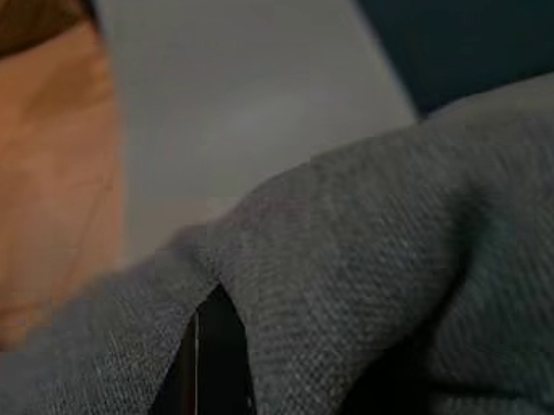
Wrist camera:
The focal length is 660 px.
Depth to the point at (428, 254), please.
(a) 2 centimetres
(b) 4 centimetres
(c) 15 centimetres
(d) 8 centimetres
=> (d) 8 centimetres
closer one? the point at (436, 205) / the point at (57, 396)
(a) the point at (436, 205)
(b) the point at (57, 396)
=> (a) the point at (436, 205)
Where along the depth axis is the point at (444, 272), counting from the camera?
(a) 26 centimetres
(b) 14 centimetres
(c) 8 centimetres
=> (c) 8 centimetres
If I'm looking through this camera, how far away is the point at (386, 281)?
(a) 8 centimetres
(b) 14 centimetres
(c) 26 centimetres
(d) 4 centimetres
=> (a) 8 centimetres
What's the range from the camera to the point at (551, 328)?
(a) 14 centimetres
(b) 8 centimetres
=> (b) 8 centimetres
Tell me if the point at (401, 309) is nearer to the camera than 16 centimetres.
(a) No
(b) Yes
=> (b) Yes
